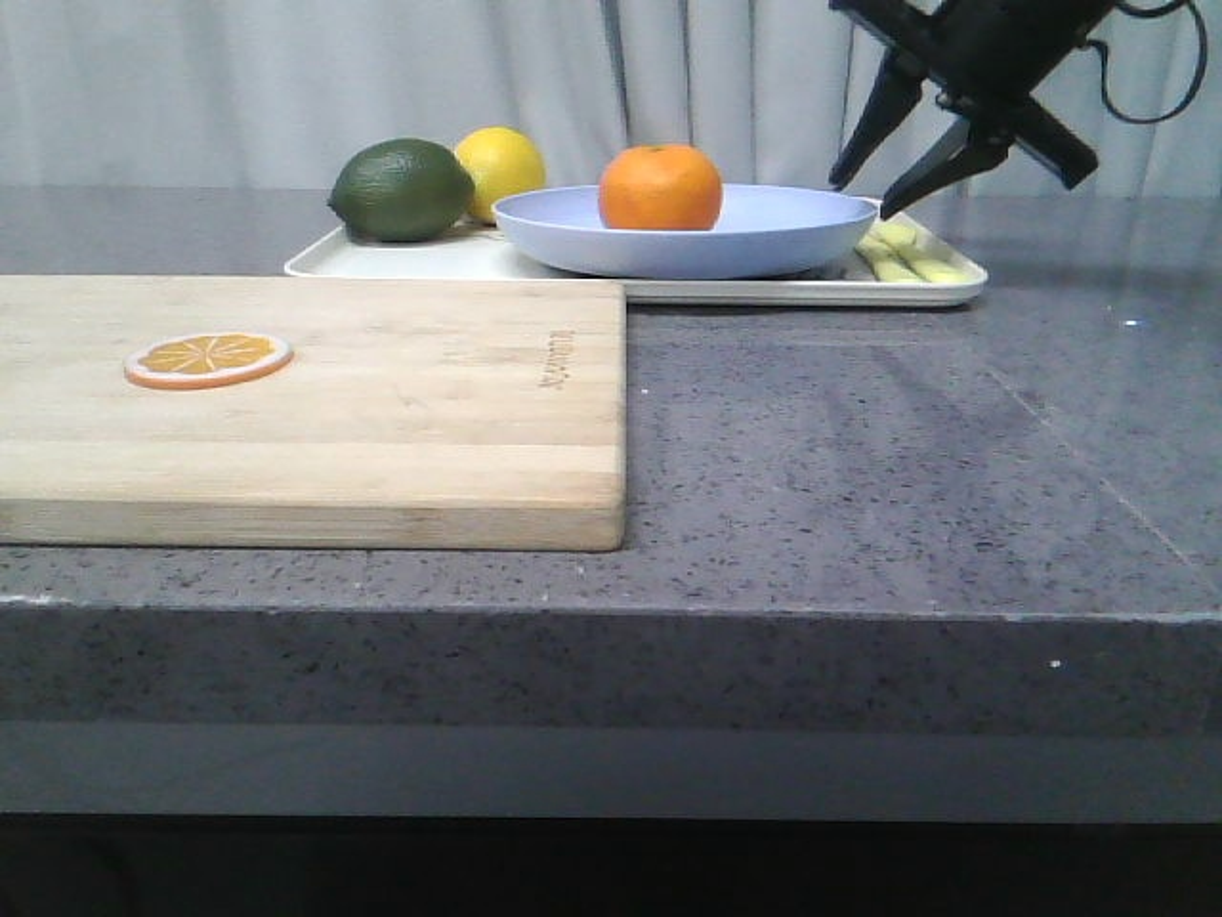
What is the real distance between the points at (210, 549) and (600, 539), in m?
0.11
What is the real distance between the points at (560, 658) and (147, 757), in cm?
13.9
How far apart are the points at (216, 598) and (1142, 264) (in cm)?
85.2
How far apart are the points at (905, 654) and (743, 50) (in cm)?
66.3
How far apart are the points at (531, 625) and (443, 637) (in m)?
0.02
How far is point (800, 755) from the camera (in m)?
0.28
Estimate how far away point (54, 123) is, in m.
0.82
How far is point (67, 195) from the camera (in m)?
0.84
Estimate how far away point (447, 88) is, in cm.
79.7
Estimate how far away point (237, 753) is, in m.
0.29
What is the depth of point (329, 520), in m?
0.26
